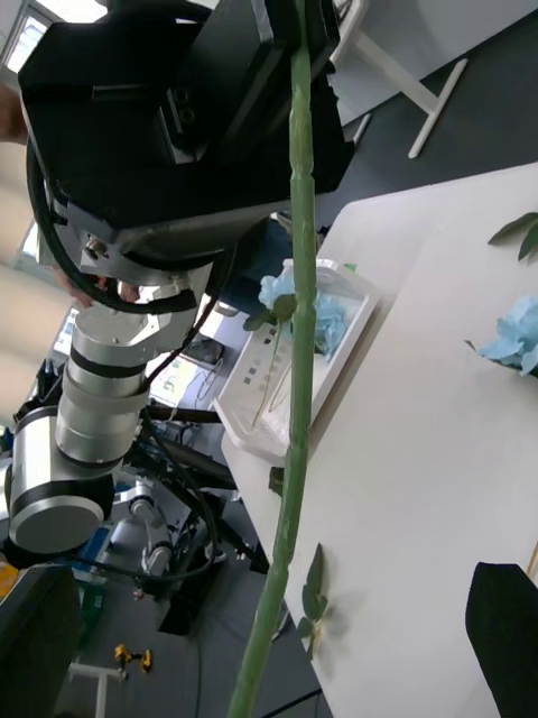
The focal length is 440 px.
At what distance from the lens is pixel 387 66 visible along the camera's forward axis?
2283 millimetres

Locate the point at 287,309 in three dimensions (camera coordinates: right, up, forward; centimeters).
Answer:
(4.4, 9.5, 81.5)

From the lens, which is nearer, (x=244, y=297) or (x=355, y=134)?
(x=244, y=297)

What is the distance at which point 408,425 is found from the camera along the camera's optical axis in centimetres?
59.1

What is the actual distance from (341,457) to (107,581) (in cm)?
441.4

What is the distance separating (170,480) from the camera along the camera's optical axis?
1.223 m

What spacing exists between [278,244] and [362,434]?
0.884 metres

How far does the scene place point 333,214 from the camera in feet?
9.909

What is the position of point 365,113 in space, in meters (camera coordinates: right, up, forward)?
(0.761, 1.833, 3.247)

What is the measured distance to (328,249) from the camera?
1.087 metres

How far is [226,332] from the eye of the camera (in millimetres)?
4181

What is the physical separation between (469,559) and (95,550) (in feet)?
15.016

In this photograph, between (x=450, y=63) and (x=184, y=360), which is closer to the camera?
(x=450, y=63)

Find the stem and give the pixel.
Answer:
(302, 338)

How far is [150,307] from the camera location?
0.758 ft

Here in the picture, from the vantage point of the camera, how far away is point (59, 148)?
0.448 ft

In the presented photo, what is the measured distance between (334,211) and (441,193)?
7.845ft

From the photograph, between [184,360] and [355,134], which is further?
[184,360]
